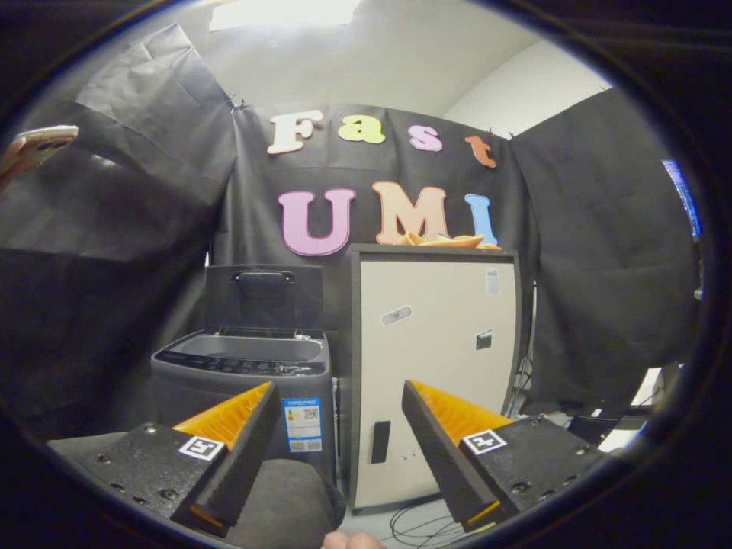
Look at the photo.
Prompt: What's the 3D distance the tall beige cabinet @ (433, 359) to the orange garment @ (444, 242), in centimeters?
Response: That's roughly 24.6 centimeters.

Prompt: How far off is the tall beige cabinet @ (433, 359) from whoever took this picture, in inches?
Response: 16.4 inches from the camera.

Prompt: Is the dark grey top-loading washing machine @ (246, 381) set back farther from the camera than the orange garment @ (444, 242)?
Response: no

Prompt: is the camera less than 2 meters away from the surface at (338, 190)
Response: yes

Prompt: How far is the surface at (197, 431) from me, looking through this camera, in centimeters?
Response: About 6.7 centimeters.

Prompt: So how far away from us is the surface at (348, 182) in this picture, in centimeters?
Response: 95.4 centimeters from the camera.

